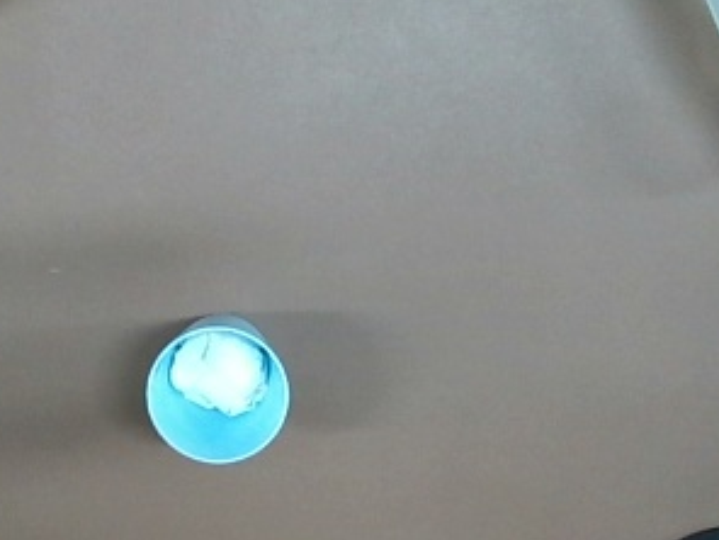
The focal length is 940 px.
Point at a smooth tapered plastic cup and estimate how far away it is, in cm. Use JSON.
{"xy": [207, 434], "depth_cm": 55.3}
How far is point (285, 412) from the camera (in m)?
0.538
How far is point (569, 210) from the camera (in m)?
0.567
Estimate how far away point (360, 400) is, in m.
0.595
